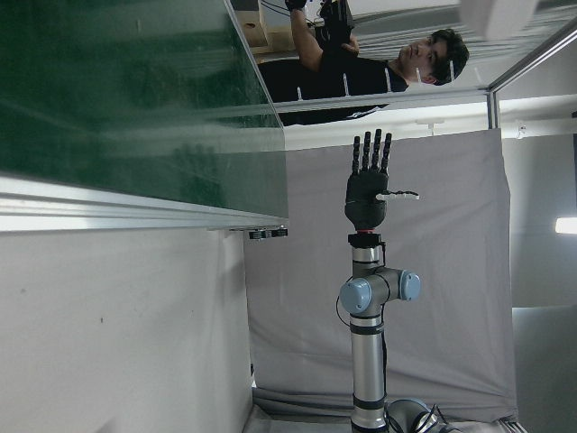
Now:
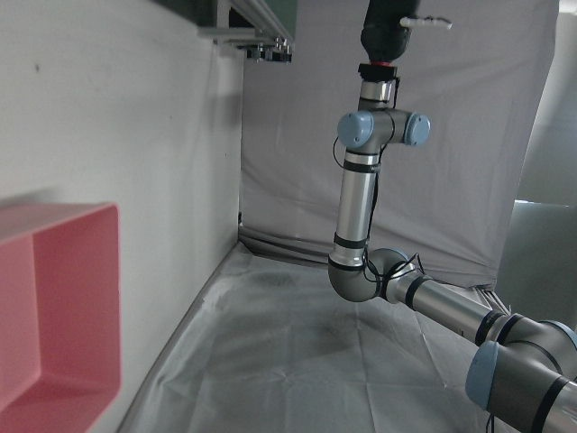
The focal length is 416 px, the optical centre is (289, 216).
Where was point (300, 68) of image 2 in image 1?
[294, 234]
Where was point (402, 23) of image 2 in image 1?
[378, 197]
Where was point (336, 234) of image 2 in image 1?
[355, 396]
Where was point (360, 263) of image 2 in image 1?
[383, 424]
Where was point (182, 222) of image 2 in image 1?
[206, 405]
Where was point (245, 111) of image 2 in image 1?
[248, 275]
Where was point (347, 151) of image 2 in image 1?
[351, 315]
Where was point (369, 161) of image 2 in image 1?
[373, 323]
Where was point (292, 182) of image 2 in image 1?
[299, 336]
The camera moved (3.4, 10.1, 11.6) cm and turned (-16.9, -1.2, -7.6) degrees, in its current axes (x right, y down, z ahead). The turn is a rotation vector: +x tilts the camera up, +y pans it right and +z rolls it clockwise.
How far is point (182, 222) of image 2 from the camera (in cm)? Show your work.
Match in image 1: (206, 405)
Lens distortion: small
With the camera's turn undone = (206, 405) rotated by (16.9, 1.2, 7.6) degrees = (207, 260)
Shift in y = 260 - 222 = 38 px
Pixels from centre = 260 - 216 = 44 px
Depth = (focal length * move down - pixels from centre * move ahead) / shift = (416 * 10.1 - 44 * 11.6) / 38 = (4201.6 - 510.4) / 38 = 3691.2 / 38 = 97.1 cm
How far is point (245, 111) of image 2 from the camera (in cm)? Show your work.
Match in image 1: (248, 275)
Lens distortion: small
With the camera's turn undone = (248, 275) rotated by (16.9, 1.2, 7.6) degrees = (257, 146)
Shift in y = 146 - 111 = 35 px
Pixels from centre = 146 - 216 = -70 px
Depth = (focal length * move down - pixels from centre * move ahead) / shift = (416 * 10.1 - (-70) * 11.6) / 35 = (4201.6 - (-812)) / 35 = 5013.6 / 35 = 143.2 cm
